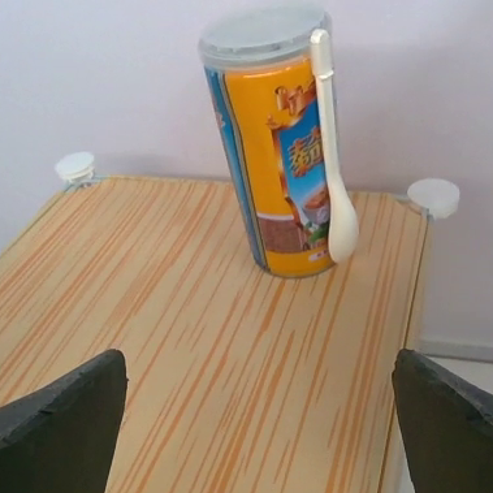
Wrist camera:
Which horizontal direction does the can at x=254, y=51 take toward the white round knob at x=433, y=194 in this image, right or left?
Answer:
Right
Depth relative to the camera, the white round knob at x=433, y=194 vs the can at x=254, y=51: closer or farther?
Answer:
Farther
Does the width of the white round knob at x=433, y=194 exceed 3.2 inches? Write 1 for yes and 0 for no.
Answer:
0
